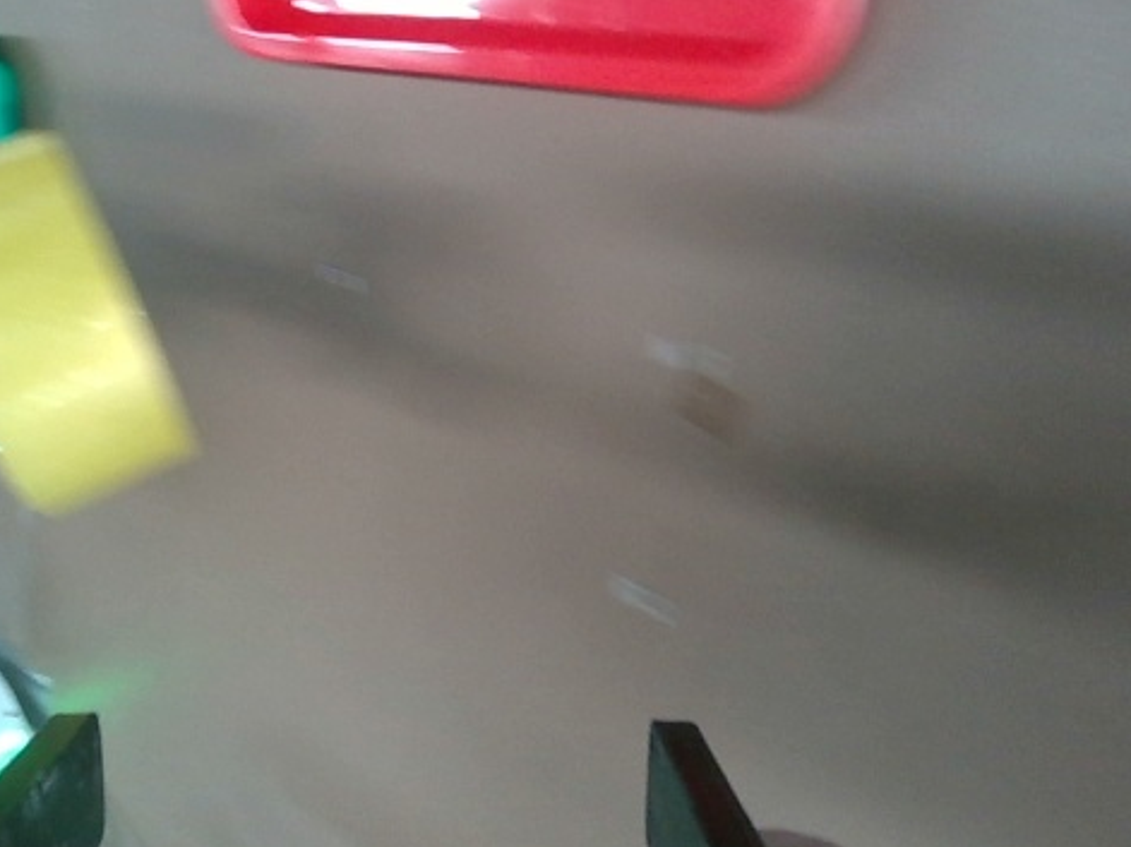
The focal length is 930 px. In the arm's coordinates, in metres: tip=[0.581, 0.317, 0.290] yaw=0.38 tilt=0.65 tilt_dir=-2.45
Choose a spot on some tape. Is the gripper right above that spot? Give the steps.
Tape: at (20, 291)
Where the gripper would land: (820, 369)
Error right in the picture ≈ -0.194 m
Error up in the picture ≈ 0.053 m
Picture right, in the arm's axes = (cos(yaw), sin(yaw)) = (cos(0.38), sin(0.38)) = (0.929, 0.371)
Picture up, in the arm's axes = (-sin(yaw), cos(yaw)) = (-0.371, 0.929)
Move = error right × picture right + error up × picture up = -0.194 × (0.929, 0.371) + 0.053 × (-0.371, 0.929) = (-0.200, -0.023) m
Goal = tip + move = (0.581, 0.317) + (-0.200, -0.023) = (0.381, 0.294) m
Distance to move = √((-0.200)² + (-0.023)²) = 0.201 m
Lined up (within 0.02 m)? 0.201 ≥ 0.02, so no
